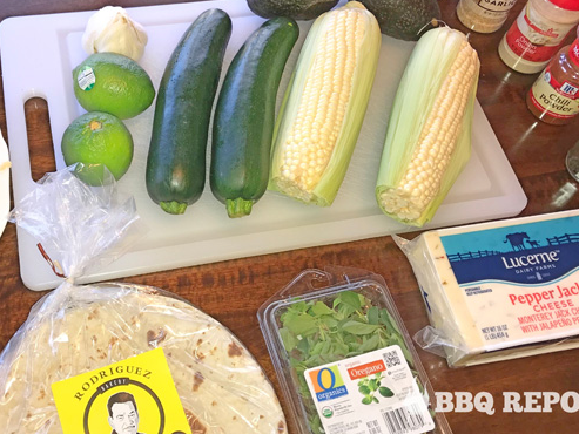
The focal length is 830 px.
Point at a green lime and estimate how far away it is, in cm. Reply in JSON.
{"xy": [113, 85], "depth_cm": 60.3}
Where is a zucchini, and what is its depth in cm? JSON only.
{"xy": [186, 113], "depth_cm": 60.6}
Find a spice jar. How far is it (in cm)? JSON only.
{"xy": [551, 13], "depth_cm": 64.1}
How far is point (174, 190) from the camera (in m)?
0.58
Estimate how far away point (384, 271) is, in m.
0.61
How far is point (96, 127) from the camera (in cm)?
58.7
